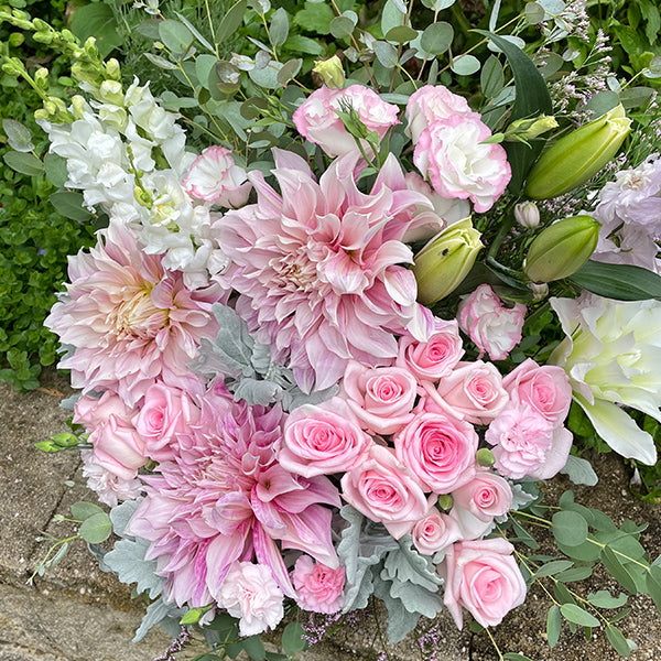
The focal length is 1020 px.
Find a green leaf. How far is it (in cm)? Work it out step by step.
Position in the image: (523, 107)
Edges: (518, 46), (520, 190)
Span in the image = sqrt((520 - 518)**2 + (190 - 46)**2) = 144 px
Physical span ~ 10.7 cm
Depth = focal length * physical span / span in the image = 1020 * 10.7 / 144 = 75.8 cm
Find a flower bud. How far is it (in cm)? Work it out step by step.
Position in the image: (578, 155)
Edges: (528, 195), (627, 117)
Span in the image = sqrt((627 - 528)**2 + (195 - 117)**2) = 126 px
Physical span ~ 9.2 cm
Depth = focal length * physical span / span in the image = 1020 * 9.2 / 126 = 74.5 cm
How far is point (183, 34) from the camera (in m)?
0.834
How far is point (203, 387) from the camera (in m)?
0.842
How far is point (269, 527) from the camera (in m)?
0.773
